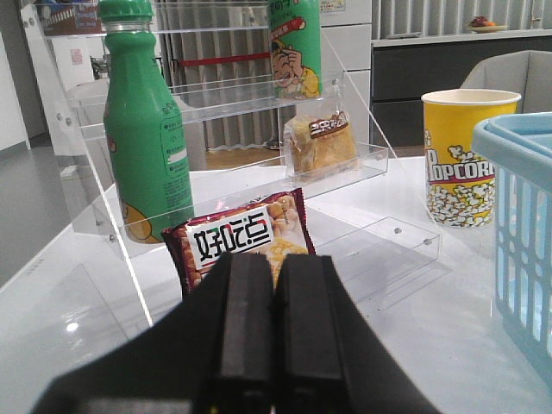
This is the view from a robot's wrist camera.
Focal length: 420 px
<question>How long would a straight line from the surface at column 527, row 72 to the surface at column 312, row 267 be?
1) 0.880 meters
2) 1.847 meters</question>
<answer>2) 1.847 meters</answer>
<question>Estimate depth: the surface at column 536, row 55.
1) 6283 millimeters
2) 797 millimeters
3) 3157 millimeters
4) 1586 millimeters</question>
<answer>4) 1586 millimeters</answer>
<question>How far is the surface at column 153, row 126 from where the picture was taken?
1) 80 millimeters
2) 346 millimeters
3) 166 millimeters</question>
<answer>2) 346 millimeters</answer>
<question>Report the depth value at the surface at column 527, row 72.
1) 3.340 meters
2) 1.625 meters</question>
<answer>2) 1.625 meters</answer>
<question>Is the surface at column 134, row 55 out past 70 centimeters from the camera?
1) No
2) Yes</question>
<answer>1) No</answer>
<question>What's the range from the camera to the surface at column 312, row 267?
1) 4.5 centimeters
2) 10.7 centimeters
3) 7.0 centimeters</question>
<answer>2) 10.7 centimeters</answer>
